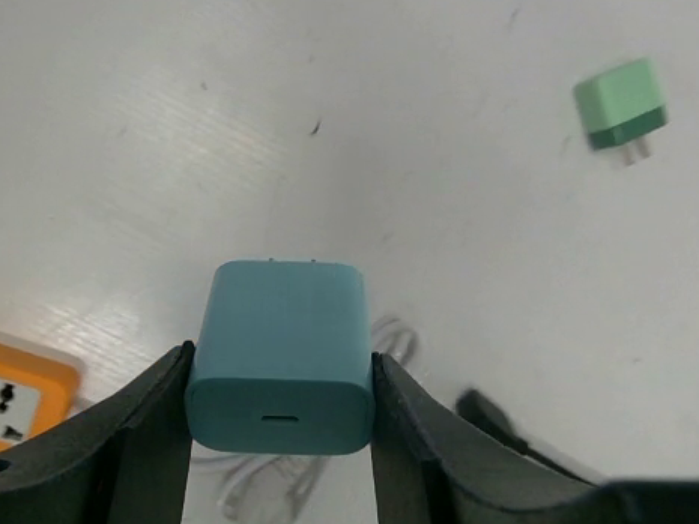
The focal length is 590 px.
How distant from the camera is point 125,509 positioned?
0.08 metres

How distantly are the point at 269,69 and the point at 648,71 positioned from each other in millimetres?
234

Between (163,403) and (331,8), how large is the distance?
0.31 meters

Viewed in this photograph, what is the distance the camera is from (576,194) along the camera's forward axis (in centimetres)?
40.4

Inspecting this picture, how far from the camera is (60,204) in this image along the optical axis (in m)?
0.33

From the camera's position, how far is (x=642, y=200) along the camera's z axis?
0.42 metres

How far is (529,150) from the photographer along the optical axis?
1.291ft

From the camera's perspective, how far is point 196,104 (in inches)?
13.36

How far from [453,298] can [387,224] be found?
0.217 ft

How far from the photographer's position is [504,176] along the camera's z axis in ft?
1.28

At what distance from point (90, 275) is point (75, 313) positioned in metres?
0.02

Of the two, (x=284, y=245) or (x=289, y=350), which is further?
(x=284, y=245)

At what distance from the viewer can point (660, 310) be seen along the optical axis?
0.43 metres

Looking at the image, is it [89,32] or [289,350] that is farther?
[89,32]

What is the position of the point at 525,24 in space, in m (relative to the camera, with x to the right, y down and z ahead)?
(0.110, -0.149, 0.386)

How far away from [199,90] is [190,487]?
241 mm

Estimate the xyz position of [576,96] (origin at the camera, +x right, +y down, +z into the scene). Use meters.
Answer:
(0.147, -0.107, 0.398)

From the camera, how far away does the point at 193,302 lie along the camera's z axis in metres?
0.35

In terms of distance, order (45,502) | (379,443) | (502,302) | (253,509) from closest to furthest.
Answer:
(45,502) → (379,443) → (253,509) → (502,302)

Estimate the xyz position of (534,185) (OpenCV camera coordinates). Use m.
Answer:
(0.120, -0.050, 0.396)

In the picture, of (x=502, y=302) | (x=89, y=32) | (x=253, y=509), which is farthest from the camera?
(x=502, y=302)

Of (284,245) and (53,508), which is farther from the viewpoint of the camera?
(284,245)

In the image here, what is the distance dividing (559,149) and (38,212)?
325 millimetres
